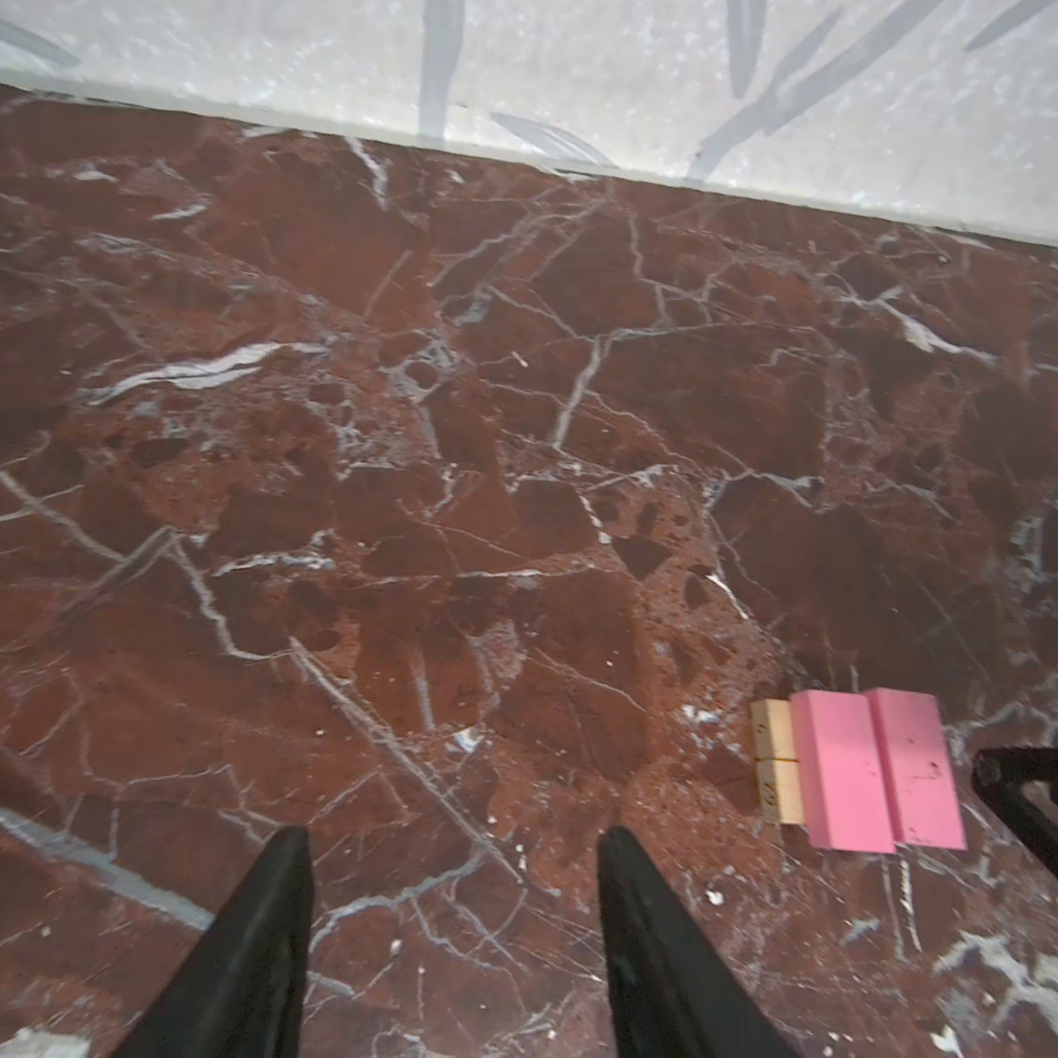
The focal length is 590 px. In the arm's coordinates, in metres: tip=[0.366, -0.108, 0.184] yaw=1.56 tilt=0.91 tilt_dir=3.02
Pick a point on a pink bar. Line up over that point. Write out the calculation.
Pink bar: pixel (845, 802)
Going straight down, the gripper lands at: (400, 843)
Gap right in the image ≈ 0.186 m
Gap up in the image ≈ 0.012 m
Image right, in the arm's axes = (cos(yaw), sin(yaw)) = (cos(1.56), sin(1.56)) = (0.011, 1.000)
Image up, in the arm's axes = (-sin(yaw), cos(yaw)) = (-1.000, 0.011)
Move = gap right × image right + gap up × image up = 0.186 × (0.011, 1.000) + 0.012 × (-1.000, 0.011) = (-0.010, 0.186) m
Goal = tip + move = (0.366, -0.108) + (-0.010, 0.186) = (0.356, 0.078) m
Length of the move = √((-0.010)² + 0.186²) = 0.186 m
Lined up to begin with (within 0.02 m)? 0.186 ≥ 0.02, so no
